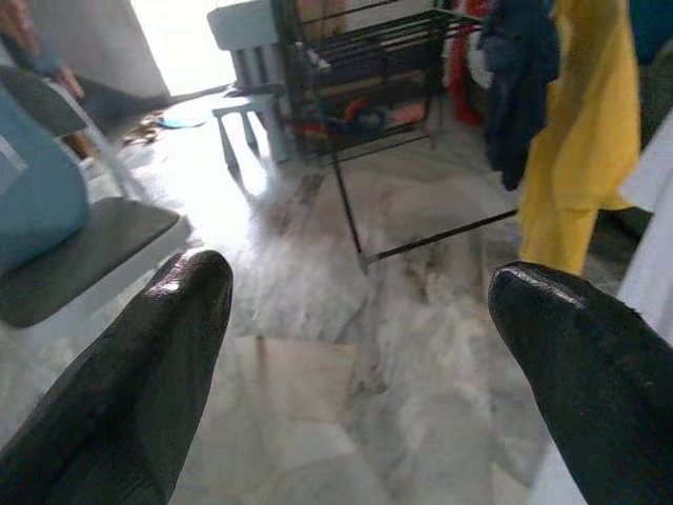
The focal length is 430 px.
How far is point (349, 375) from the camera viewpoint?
0.969m

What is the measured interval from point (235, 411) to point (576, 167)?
2.705ft

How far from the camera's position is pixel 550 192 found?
0.751 metres

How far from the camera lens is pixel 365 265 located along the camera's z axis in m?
1.223

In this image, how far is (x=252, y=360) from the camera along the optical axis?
104.5cm

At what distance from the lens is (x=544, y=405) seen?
83 millimetres

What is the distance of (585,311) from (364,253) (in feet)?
4.005

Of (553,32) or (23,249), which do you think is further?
(23,249)

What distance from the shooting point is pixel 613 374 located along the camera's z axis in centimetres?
6.3

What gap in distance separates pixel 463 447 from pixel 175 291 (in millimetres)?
863

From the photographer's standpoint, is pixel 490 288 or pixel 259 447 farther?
pixel 259 447

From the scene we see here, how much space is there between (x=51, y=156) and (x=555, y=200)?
3.189 ft

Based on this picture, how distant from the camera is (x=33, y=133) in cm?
83.6

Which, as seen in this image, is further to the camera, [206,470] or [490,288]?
[206,470]

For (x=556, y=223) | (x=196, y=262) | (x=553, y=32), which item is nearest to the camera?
(x=196, y=262)

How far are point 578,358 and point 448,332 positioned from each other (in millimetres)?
982

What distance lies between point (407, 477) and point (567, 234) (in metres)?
0.531

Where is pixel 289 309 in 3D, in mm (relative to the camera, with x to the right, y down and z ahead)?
(-137, 157, 1161)

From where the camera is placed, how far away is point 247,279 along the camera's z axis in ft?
4.224

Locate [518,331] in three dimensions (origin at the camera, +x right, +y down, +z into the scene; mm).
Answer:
(39, 17, 93)

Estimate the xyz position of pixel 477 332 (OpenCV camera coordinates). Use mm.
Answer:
(324, 190, 999)

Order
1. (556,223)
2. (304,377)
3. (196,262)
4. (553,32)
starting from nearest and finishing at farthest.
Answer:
(196,262) < (553,32) < (556,223) < (304,377)

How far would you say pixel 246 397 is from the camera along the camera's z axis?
966 mm
